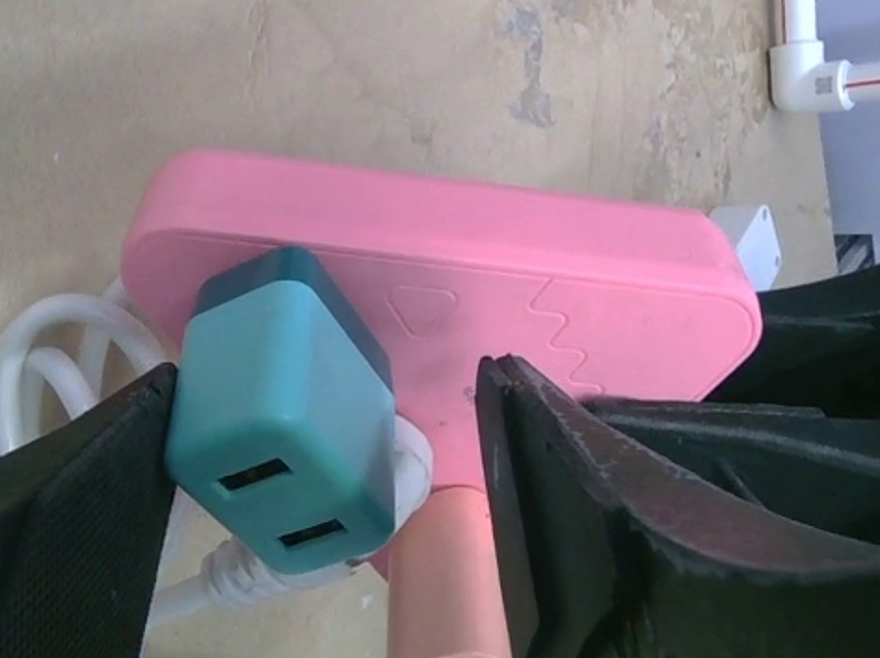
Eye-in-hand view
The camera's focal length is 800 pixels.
**Question:** Reading the photo row by row from the bottom, which of the teal adapter or the pink power strip would you reach first?
**Answer:** the teal adapter

**Question:** If the arm on the image's right takes whichever of the two is further right, which does it take, the pink power strip or the teal adapter?
**Answer:** the pink power strip

**Question:** Scanning the image like a line of Arabic text, which would you come to first, the teal adapter or the pink power strip?
**Answer:** the pink power strip

**Question:** Suppose the image is rotated 180 degrees. Which of the teal adapter or the pink power strip would end up nearer the bottom edge?
**Answer:** the pink power strip

